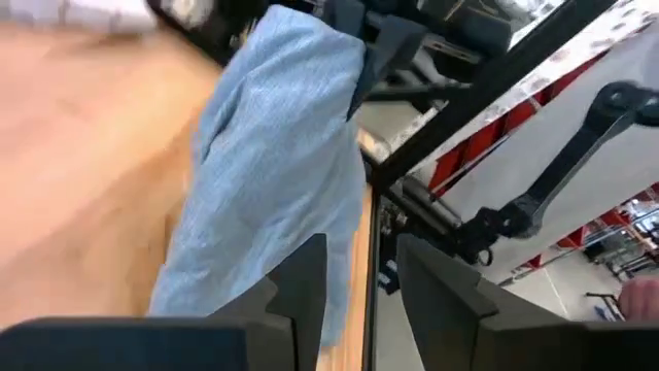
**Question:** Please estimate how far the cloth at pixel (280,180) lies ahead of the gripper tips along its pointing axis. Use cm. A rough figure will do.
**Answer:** About 12 centimeters along the axis.

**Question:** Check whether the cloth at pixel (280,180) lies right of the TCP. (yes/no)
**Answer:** No

